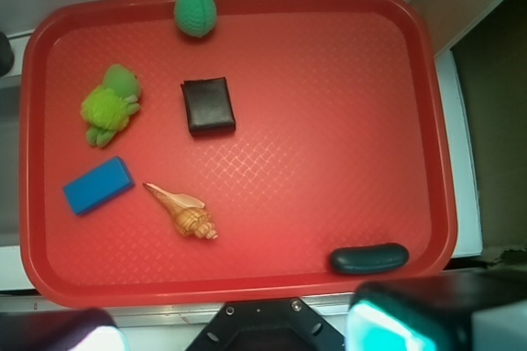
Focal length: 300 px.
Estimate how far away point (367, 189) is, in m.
0.292
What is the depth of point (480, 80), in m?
0.285
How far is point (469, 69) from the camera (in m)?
0.295
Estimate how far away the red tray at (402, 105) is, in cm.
28.9
